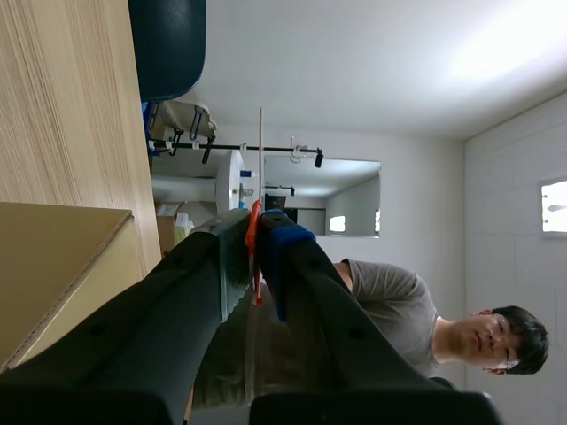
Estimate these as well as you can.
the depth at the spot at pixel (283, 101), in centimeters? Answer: ~208.7 cm.
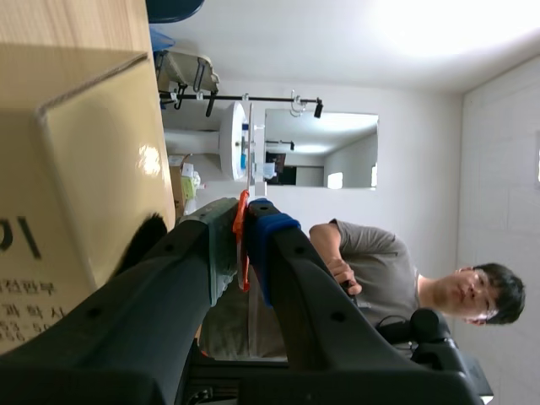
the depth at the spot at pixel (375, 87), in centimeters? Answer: ~247.7 cm.
